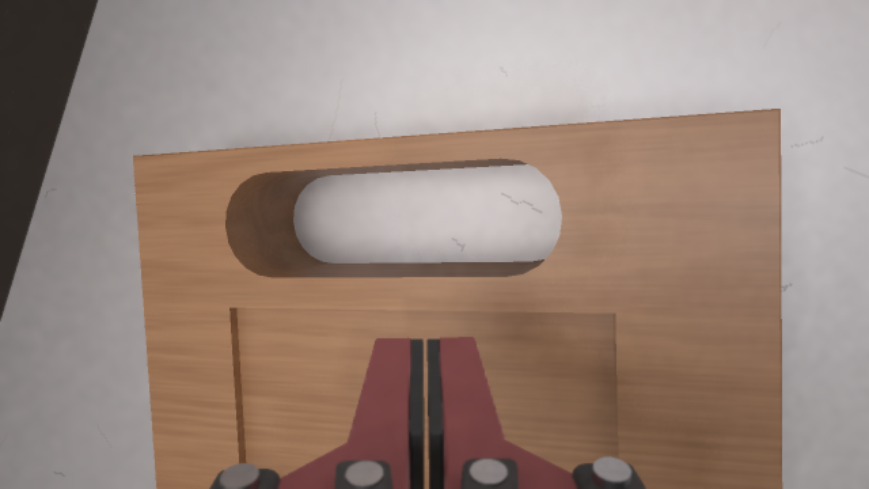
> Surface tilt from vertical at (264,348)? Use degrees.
90
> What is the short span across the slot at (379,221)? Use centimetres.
3
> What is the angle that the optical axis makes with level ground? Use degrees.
72
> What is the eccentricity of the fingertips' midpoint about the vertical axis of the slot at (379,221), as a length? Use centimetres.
4
